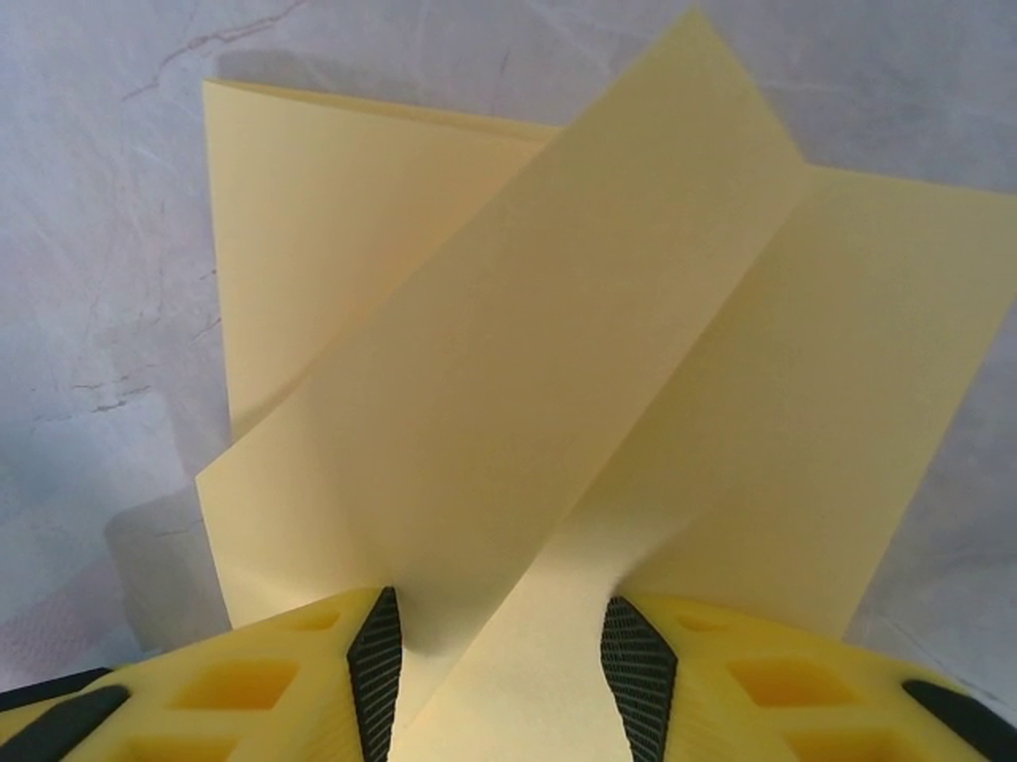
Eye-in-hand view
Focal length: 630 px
estimated width of the yellow paper at (439, 440)	3.3 centimetres
dist the curled sheet at (655, 353) to the yellow paper at (439, 440)	3.1 centimetres
